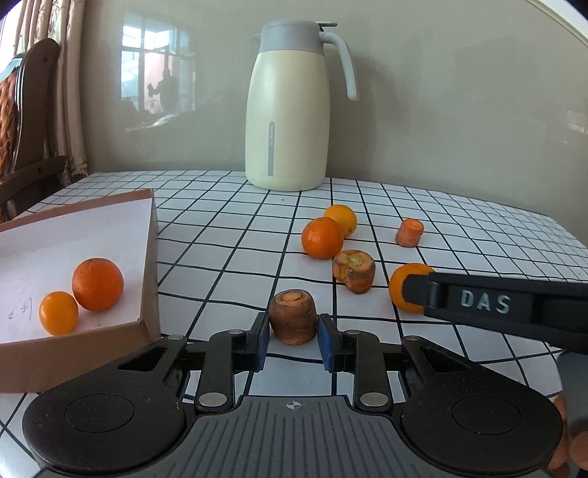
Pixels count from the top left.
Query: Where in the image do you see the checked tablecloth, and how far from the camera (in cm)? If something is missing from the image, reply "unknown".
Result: <228, 257>, 25 centimeters
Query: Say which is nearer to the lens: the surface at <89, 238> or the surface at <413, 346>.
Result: Pretty sure it's the surface at <413, 346>.
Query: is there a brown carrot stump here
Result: yes
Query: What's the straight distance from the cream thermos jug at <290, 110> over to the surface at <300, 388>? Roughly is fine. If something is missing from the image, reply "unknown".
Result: They're about 35 centimeters apart.
